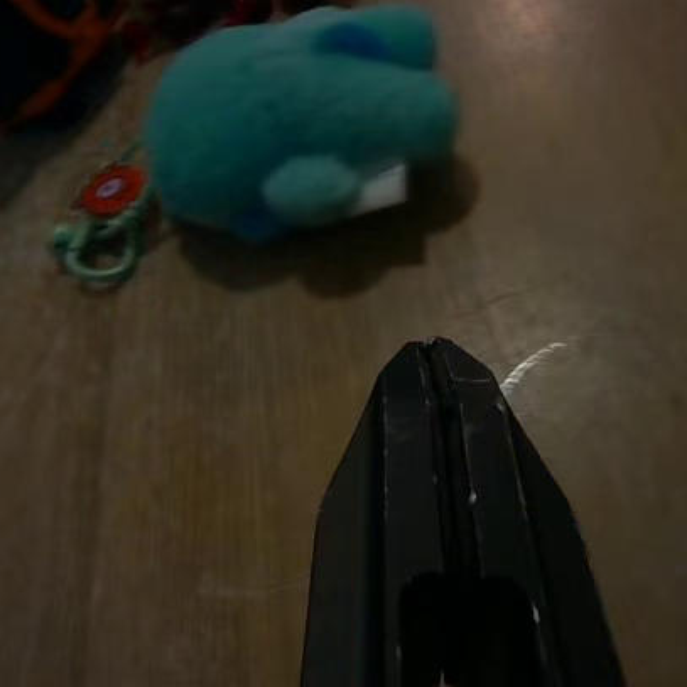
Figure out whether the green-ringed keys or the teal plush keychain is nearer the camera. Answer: Between the green-ringed keys and the teal plush keychain, the nearer to the camera turns out to be the teal plush keychain.
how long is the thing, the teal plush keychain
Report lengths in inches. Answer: A ruler laid along the teal plush keychain would read about 3.5 inches.
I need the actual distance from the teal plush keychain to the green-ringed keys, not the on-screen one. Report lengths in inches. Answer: Taking depth into account, the teal plush keychain and the green-ringed keys are 3.6 inches apart.
